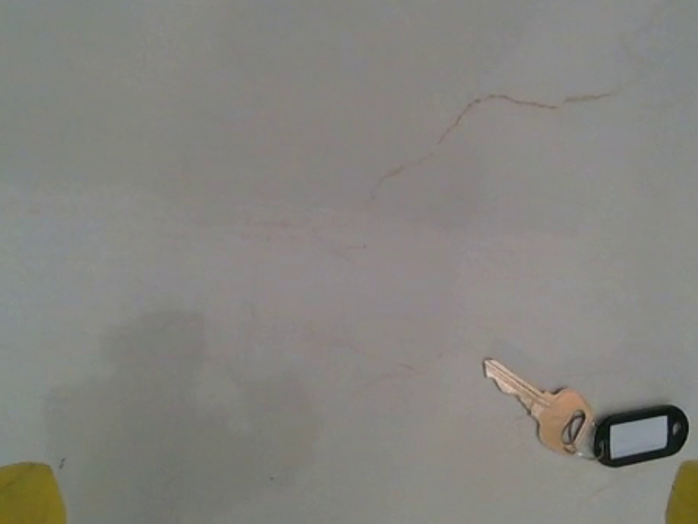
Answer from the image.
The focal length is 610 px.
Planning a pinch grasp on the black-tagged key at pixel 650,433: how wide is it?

about 2.2 cm

